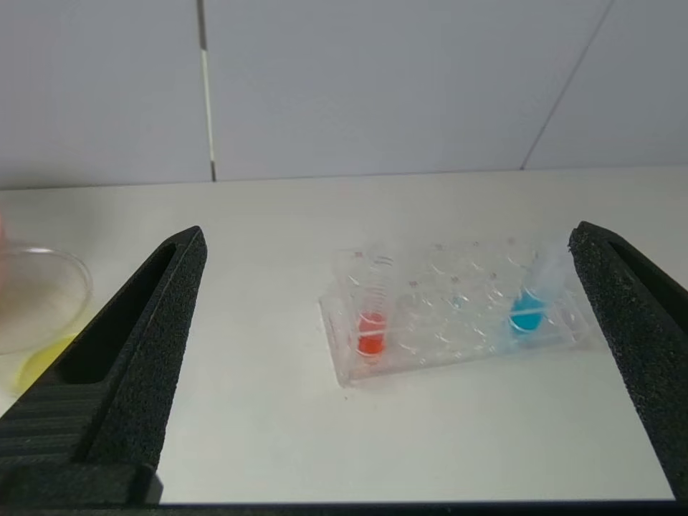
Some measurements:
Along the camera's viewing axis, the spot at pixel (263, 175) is 528 millimeters out.
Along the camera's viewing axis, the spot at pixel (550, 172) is 629 millimeters out.
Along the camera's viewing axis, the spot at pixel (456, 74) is 477 millimeters out.
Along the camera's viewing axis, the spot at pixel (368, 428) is 370 millimeters out.
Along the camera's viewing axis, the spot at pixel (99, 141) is 448 millimeters out.
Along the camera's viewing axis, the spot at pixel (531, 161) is 612 millimeters out.
